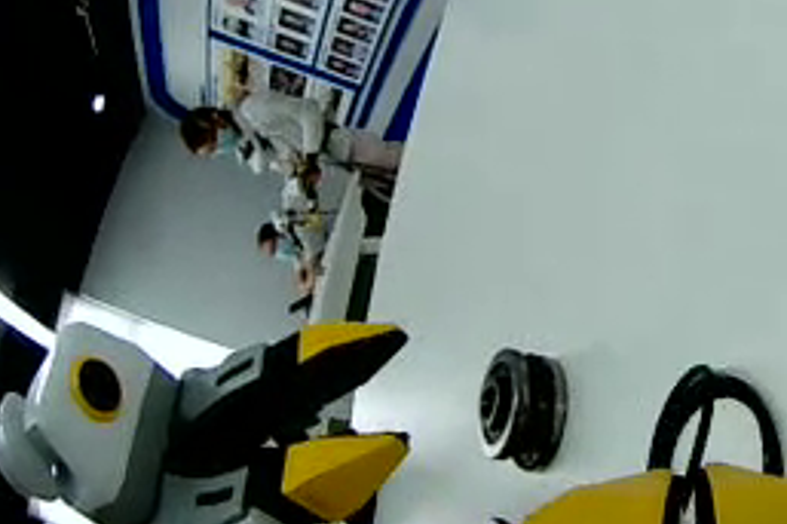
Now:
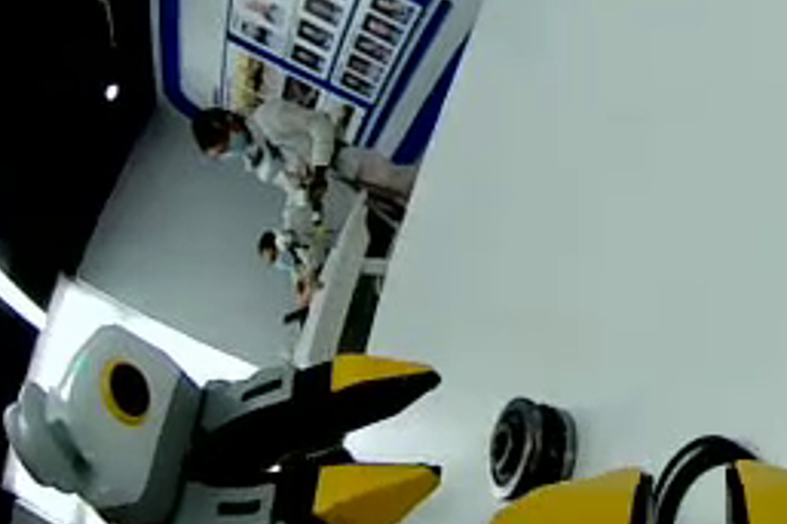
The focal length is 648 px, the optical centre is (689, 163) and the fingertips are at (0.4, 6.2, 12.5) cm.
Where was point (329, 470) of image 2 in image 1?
[296, 448]
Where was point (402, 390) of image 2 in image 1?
[369, 355]
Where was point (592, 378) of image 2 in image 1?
[580, 323]
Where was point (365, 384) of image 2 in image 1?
[331, 352]
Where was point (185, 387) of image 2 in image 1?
[159, 378]
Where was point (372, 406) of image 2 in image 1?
[339, 375]
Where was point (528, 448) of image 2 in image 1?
[515, 403]
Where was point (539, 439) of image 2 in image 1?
[527, 392]
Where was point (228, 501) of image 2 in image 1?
[204, 491]
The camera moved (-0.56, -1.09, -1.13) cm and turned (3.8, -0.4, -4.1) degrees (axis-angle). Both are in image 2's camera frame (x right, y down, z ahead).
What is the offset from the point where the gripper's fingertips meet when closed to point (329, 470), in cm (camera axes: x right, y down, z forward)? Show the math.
Same point in image 1: (296, 448)
Lens distortion: too large to triangulate
Depth ≈ 19.1 cm
Right of the camera ≈ -13.2 cm
Down from the camera ≈ 11.2 cm
From the fingertips = (right, down, depth) - fingertips = (-13.2, 11.2, 19.1) - (0.4, 6.2, 12.5) = (-13.6, 5.0, 6.6) cm
Between the fingers? no
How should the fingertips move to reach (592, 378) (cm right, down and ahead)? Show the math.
Same point in image 1: (580, 323)
Lens distortion: small
Without the rotation = (580, 323) rotated by (-3.8, 0.4, 4.1) degrees = (570, 361)
Parallax in x = 570 - 592 = -22 px
Pixels from centre = 570 - 689 = -119 px
Depth = (focal length · move right - pixels from centre · move ahead) / parallax = (648 · (-0.56) - (-119) · (-1.13)) / (-22) = (-362.88 - 134.47) / (-22) = -497.35 / (-22) = 22.6 cm
Right of the camera ≈ -3.5 cm
Down from the camera ≈ 7.8 cm
From the fingertips = (right, down, depth) - fingertips = (-3.5, 7.8, 22.6) - (0.4, 6.2, 12.5) = (-3.9, 1.6, 10.1) cm
Between the fingers? no
